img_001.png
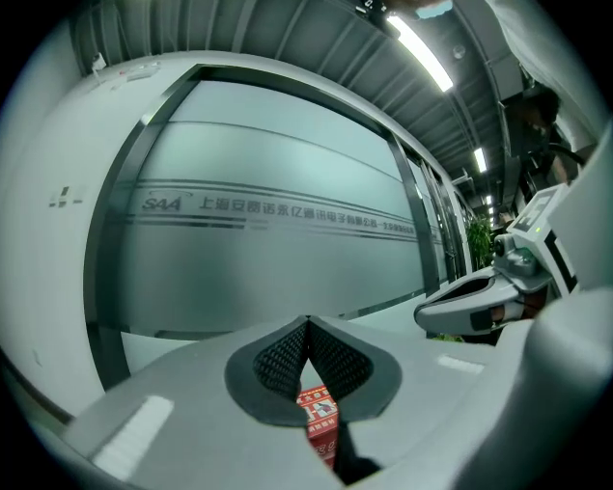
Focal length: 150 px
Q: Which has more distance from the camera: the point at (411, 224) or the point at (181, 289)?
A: the point at (411, 224)
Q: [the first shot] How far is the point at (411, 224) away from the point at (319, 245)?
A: about 1001 mm
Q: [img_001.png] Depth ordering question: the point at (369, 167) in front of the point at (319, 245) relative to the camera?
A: no
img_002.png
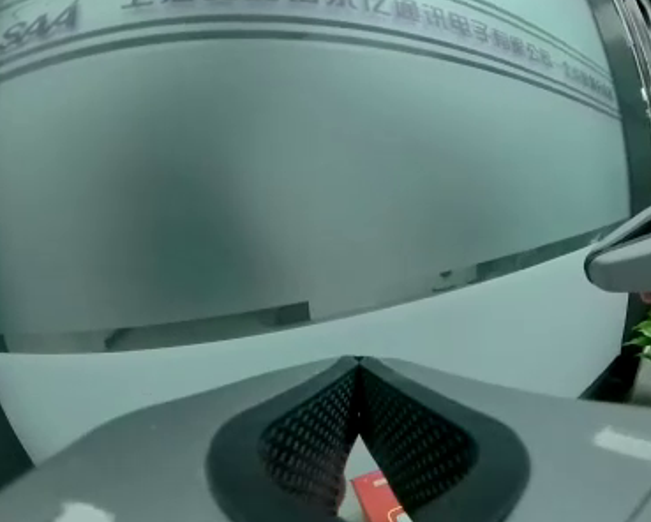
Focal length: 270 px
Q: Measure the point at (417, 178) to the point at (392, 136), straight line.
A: about 82 mm
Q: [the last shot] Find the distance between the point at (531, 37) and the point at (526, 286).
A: about 665 mm
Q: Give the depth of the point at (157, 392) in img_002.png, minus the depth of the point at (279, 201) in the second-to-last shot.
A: -294 mm
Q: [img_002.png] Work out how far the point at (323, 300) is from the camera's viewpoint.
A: about 401 mm
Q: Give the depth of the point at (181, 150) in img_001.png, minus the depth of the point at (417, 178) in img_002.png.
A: 86 mm
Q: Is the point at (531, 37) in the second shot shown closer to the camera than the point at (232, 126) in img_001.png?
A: yes
